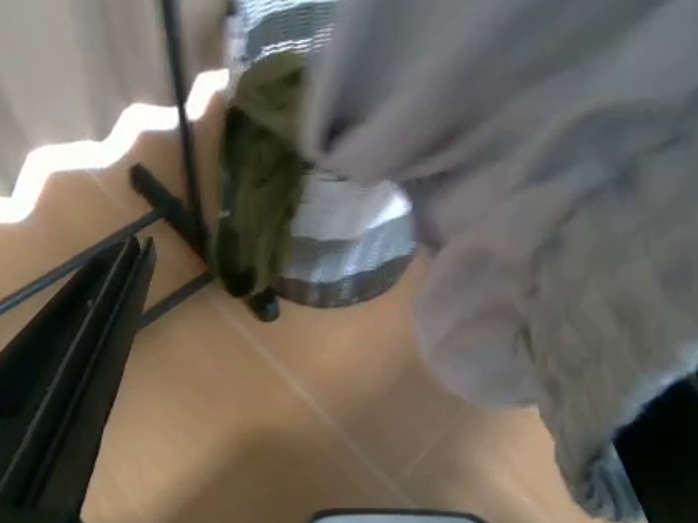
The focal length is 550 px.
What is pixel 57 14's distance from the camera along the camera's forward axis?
0.766 metres

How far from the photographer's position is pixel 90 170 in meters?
0.977

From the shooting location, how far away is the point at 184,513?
695 mm

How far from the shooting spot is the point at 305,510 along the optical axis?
727 mm

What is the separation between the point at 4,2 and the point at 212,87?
428 millimetres

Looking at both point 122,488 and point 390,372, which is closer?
point 122,488

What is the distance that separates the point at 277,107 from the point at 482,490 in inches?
24.28

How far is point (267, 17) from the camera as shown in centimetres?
79.8

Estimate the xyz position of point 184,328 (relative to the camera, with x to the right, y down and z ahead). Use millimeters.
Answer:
(-262, 106, 838)

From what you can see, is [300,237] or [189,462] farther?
[189,462]

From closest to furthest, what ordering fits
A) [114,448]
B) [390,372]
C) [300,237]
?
[300,237], [114,448], [390,372]

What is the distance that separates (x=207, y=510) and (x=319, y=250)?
0.381 meters

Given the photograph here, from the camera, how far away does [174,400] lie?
0.776m

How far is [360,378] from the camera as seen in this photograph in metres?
0.844

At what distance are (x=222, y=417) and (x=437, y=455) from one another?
1.048ft

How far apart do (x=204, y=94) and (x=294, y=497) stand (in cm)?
77.5

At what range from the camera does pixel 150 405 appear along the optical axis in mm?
767

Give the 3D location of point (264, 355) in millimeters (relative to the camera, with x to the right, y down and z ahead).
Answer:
(-135, 146, 838)

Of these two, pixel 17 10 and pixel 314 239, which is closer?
pixel 314 239

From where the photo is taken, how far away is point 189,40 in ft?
3.249

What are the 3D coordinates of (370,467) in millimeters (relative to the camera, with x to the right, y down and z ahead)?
(29, 294, 774)

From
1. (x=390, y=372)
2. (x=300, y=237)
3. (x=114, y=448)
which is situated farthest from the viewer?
(x=390, y=372)

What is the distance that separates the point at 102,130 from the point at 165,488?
0.639 metres
